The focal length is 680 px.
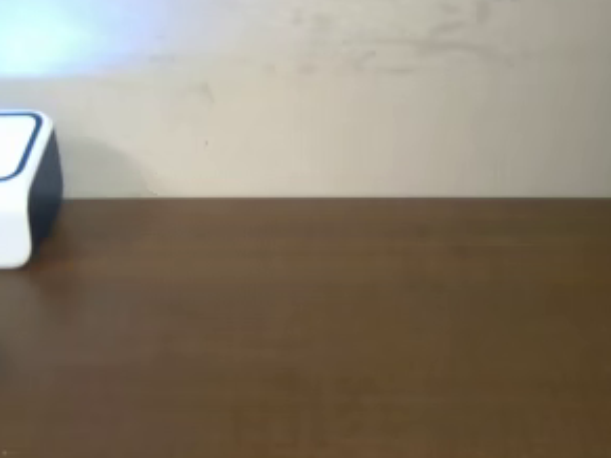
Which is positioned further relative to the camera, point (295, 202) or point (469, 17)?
point (295, 202)

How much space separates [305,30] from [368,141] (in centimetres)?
11.3

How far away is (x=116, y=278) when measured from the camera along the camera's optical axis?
19.76 inches

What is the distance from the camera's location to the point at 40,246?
1.799ft

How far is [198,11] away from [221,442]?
37.4 cm

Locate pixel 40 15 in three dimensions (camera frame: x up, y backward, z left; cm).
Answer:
(17.9, -57.4, 22.3)

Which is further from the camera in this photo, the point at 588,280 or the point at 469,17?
the point at 469,17

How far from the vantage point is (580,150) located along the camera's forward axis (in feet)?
2.082

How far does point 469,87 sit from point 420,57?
51 mm

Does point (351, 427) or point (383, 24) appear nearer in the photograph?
point (351, 427)

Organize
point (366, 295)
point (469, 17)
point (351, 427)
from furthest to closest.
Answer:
point (469, 17)
point (366, 295)
point (351, 427)

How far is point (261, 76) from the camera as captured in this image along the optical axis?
59.9 cm

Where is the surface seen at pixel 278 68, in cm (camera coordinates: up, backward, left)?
(13.7, -59.7, 2.5)

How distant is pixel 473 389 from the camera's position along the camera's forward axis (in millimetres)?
389

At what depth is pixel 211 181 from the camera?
2.099 ft

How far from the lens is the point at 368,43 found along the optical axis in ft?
1.938

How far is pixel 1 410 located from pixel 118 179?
1.017 ft

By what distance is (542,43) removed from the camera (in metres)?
0.594

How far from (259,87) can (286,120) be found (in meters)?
0.038

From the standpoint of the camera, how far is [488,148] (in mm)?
632

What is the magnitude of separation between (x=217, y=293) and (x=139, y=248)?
98 millimetres

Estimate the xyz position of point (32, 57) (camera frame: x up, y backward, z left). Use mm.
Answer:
(148, -588, 237)

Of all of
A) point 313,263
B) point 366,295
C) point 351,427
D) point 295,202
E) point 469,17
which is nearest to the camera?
point 351,427
